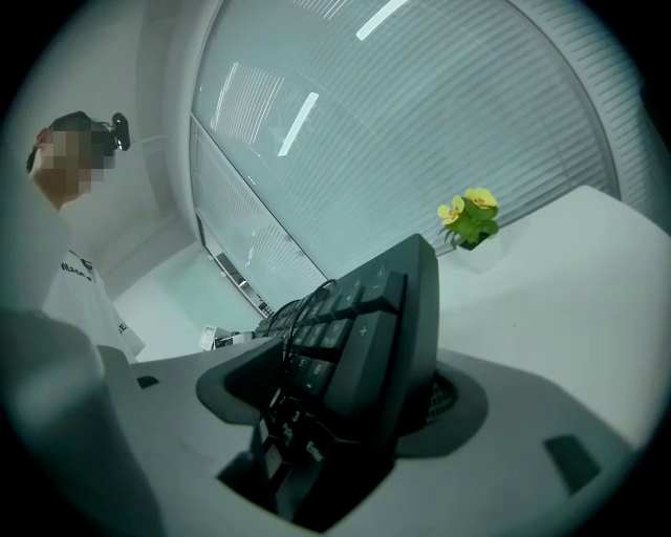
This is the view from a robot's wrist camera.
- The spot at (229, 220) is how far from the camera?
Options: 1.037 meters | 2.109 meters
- 1.037 meters
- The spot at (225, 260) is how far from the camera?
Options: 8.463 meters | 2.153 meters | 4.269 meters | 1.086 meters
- 2.153 meters
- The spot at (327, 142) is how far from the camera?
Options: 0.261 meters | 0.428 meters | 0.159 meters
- 0.428 meters
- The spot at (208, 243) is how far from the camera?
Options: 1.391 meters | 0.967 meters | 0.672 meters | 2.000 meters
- 2.000 meters
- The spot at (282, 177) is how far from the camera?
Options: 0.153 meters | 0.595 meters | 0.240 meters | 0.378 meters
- 0.595 meters
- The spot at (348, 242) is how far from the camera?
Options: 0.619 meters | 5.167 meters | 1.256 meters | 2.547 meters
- 0.619 meters
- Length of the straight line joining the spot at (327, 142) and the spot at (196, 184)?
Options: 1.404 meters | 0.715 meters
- 1.404 meters
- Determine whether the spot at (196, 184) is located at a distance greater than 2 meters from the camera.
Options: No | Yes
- No
